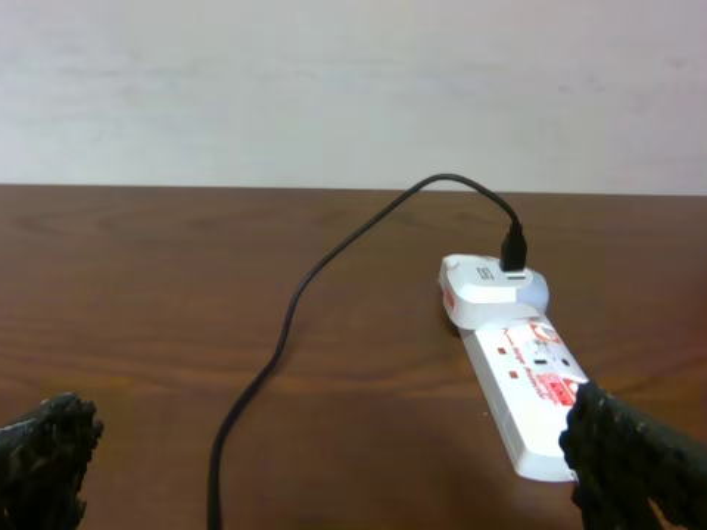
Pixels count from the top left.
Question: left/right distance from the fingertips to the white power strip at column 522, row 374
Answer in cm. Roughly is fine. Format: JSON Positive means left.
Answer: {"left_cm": -12}

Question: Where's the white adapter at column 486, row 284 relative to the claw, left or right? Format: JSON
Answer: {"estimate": "right"}

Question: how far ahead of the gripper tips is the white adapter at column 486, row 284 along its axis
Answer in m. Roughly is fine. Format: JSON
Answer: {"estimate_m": 0.22}

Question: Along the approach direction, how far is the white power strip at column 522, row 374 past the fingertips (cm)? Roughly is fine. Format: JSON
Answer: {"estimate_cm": 17}

